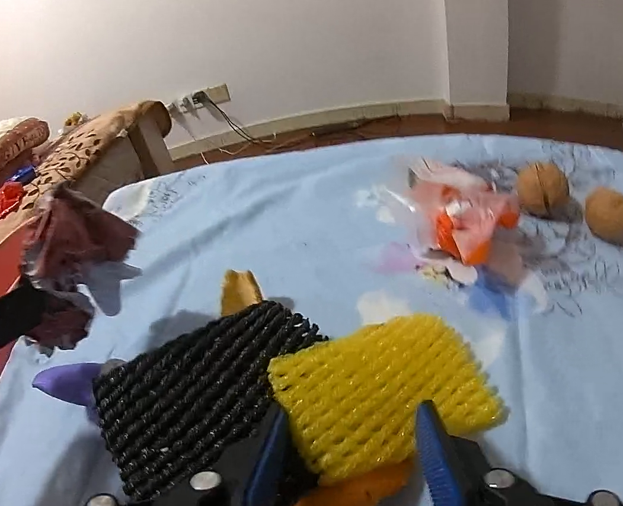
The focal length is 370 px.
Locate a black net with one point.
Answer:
[197, 393]

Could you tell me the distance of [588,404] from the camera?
10.9 cm

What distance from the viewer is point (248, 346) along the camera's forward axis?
137 mm

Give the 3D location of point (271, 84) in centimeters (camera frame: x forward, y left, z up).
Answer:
(156.0, 19.8, 78.6)

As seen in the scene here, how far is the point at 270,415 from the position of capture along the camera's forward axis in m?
0.103

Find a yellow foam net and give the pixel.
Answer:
[387, 387]

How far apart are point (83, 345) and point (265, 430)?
18.4 cm

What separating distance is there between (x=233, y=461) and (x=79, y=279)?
105 mm

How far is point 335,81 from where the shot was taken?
153.7cm

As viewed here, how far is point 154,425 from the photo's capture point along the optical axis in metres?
0.112

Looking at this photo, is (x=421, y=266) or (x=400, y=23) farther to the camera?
(x=400, y=23)

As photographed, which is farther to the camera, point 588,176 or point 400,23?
point 400,23

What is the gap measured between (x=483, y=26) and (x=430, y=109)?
49.5cm

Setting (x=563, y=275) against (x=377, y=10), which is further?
(x=377, y=10)

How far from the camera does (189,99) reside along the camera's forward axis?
1578 millimetres

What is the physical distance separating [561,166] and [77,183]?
78.1 cm

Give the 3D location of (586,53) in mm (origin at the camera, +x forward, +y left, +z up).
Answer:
(1278, -1330, 1134)

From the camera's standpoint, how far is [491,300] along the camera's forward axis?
163 millimetres

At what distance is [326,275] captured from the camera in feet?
0.663
